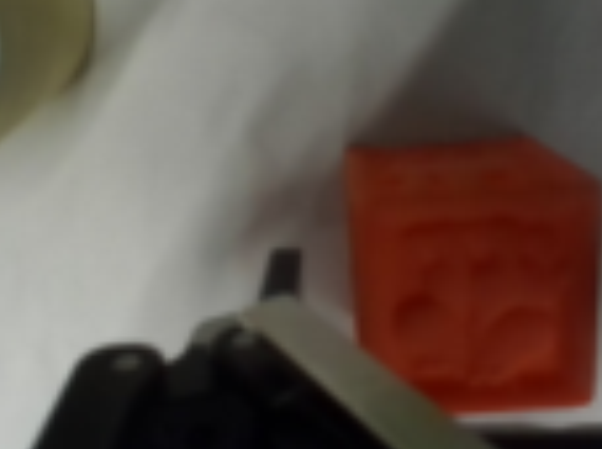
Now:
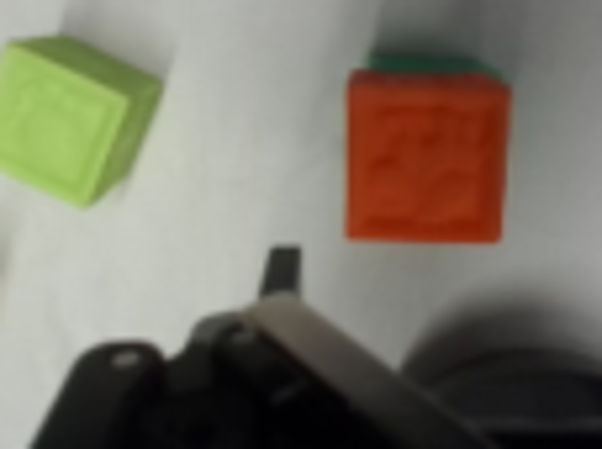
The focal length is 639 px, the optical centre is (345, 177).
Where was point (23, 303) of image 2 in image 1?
[175, 83]
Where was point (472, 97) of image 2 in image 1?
moved
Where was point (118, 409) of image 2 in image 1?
on the gripper
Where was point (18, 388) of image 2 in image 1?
[111, 243]
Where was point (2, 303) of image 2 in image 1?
[134, 73]
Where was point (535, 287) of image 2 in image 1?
out of view
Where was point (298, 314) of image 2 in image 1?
on the gripper
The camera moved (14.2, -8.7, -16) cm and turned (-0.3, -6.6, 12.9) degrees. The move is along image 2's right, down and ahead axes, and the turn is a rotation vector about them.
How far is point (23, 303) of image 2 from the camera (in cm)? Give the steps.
Match in image 1: (175, 83)
Lens distortion: small
Without the rotation = (175, 83) rotated by (0.3, 6.6, -12.9) degrees = (235, 113)
Parallax in x = 235 - 23 = 212 px
Pixels from centre = 235 - 345 = -110 px
Depth = (focal length × move right - pixels from centre × move ahead) / parallax = (639 × 14.2 - (-110) × (-16)) / 212 = (9073.8 - 1760) / 212 = 7313.8 / 212 = 34.5 cm
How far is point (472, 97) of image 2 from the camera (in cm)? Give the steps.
Match in image 1: it moved, so can't triangulate
Estimated depth ≈ 21.3 cm
